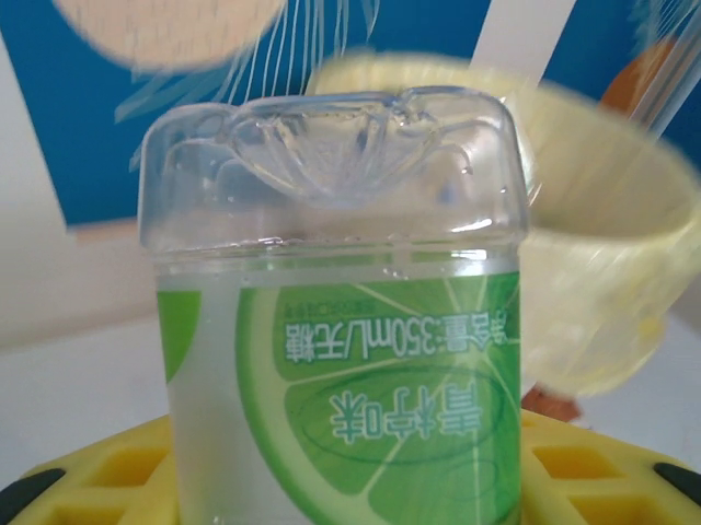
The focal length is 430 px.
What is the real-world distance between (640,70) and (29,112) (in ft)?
2.426

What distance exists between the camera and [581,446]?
68 millimetres

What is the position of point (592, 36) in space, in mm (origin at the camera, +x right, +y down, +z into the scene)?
(298, -279, 527)

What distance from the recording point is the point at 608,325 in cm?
24.2

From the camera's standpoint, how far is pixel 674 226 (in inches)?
9.25

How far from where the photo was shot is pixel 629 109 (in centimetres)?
67.1

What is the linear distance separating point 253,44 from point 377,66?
4.15 inches

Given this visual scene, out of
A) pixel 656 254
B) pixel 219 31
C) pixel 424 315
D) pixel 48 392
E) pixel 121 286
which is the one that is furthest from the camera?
pixel 121 286

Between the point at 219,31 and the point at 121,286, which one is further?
the point at 121,286

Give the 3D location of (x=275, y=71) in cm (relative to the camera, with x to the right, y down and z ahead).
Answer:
(-6.7, -17.0, 38.2)

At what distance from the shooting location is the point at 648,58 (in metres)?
0.606

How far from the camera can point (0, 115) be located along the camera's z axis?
312 mm

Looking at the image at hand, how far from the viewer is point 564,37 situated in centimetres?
50.8

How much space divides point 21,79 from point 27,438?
11.62 inches

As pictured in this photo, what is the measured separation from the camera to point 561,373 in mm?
264

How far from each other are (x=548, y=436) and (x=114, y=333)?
489mm

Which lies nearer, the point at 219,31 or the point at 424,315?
the point at 424,315

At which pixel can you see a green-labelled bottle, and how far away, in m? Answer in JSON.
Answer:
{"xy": [341, 329], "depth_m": 0.055}
